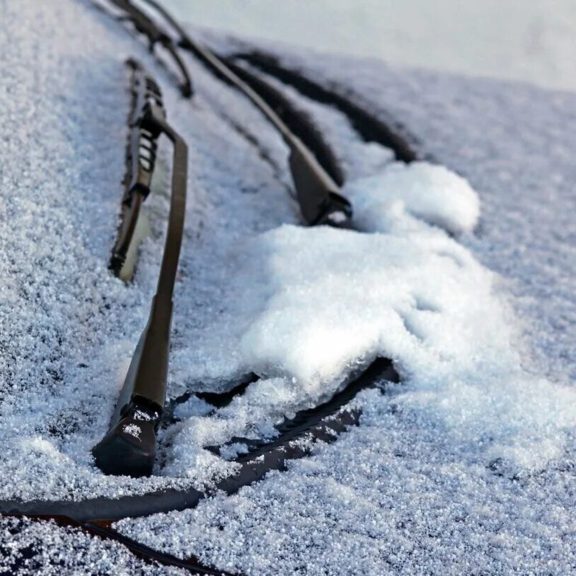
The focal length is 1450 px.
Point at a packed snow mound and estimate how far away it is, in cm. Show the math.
Pixel: (415, 197)
Endpoints: (346, 193), (478, 202)
Apparent size = √((478 - 346)² + (202 - 193)²) = 132 px
Actual size ≈ 17.0 cm
Depth = focal length × actual size / apparent size = 1450 × 17.0 / 132 = 186.7 cm
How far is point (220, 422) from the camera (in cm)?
140.3
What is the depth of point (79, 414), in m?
1.387
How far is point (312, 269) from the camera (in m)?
1.623
